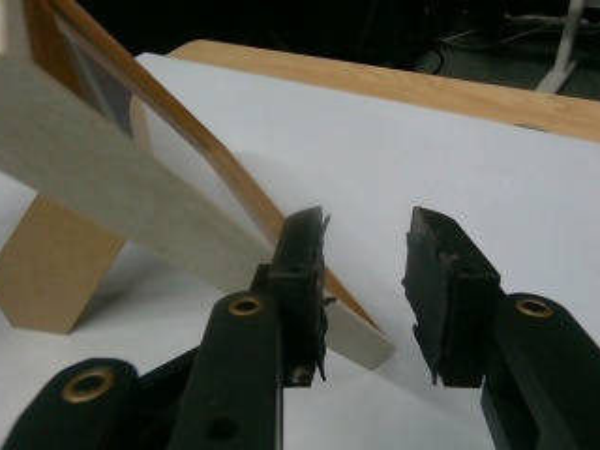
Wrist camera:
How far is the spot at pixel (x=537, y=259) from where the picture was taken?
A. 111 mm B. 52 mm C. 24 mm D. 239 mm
D
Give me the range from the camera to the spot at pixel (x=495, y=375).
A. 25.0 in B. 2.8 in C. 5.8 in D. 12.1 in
B
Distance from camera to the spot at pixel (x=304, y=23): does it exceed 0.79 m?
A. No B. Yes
B
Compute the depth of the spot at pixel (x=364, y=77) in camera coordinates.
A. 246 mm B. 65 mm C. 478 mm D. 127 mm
C
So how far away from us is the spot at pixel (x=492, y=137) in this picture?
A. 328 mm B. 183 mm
A
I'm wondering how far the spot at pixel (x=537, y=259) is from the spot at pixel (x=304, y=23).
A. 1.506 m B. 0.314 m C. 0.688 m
A
